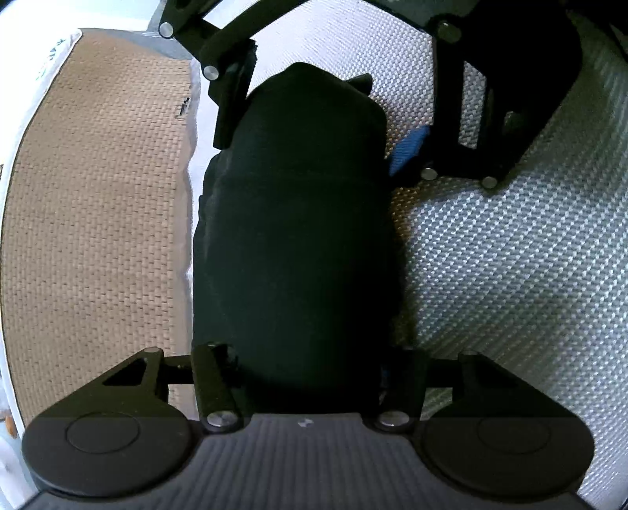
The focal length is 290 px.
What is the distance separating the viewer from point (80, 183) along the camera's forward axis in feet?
1.493

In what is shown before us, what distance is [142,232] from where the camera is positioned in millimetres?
527

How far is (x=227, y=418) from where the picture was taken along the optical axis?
62mm

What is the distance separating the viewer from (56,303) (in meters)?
0.440

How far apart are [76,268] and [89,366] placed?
207 millimetres

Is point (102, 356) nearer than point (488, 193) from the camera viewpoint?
No

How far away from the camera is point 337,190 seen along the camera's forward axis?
0.119 meters

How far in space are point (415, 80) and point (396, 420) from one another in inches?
6.49

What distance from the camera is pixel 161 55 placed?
504 mm

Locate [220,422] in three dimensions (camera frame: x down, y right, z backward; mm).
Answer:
(36, -21, -60)

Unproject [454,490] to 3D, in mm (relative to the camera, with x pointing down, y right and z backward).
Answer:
(40, 26, -37)

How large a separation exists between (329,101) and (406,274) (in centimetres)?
9.3

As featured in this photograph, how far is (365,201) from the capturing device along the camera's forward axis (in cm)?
12.2

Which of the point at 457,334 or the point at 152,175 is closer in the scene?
the point at 457,334

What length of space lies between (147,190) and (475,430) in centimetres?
63.0

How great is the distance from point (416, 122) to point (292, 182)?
80 millimetres

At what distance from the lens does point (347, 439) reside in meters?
0.056

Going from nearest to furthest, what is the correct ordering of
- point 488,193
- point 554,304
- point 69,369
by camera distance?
point 554,304
point 488,193
point 69,369

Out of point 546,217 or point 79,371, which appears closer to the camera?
point 546,217

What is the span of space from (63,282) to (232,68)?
58.8cm

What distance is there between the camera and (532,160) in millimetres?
92

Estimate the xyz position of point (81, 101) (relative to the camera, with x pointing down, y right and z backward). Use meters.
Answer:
(-0.363, -0.506, -0.429)

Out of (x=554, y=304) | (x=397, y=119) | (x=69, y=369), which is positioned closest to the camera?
(x=554, y=304)
